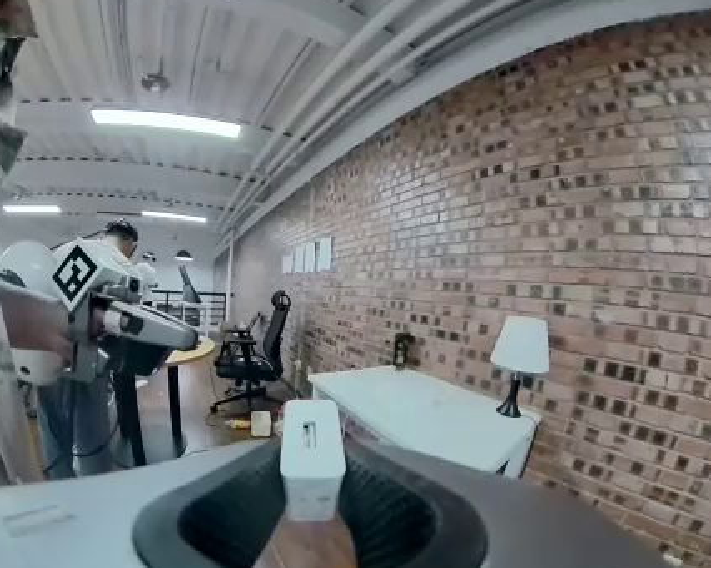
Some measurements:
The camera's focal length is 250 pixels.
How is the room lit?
The room is brightly lit by long white lights on the ceiling.
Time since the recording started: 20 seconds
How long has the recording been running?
The recording has been running for 20 seconds.
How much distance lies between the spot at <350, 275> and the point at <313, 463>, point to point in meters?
1.8
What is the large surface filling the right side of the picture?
A brick wall
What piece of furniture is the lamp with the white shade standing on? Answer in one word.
Table
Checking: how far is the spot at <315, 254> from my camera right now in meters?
2.4
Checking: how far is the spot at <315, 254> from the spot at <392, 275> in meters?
1.1
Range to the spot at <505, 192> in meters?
1.1
